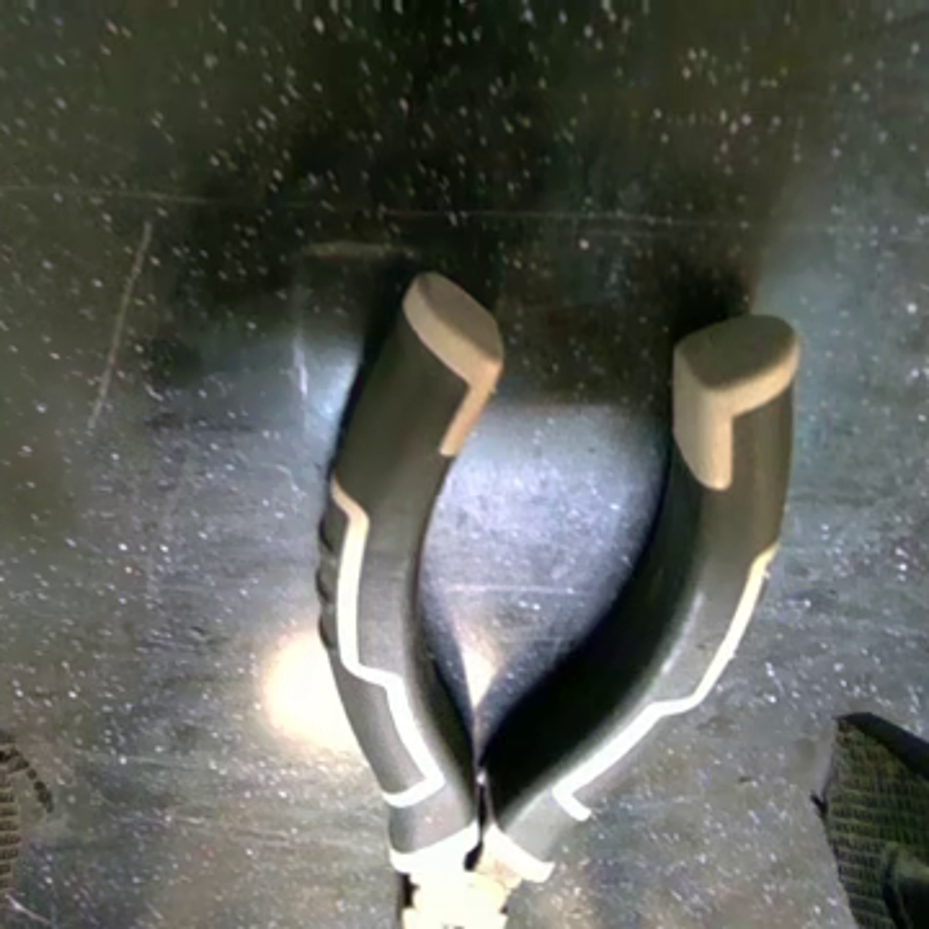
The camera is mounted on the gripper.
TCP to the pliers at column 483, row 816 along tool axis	3 cm.
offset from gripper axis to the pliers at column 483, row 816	Right by 1 cm, then down by 5 cm.
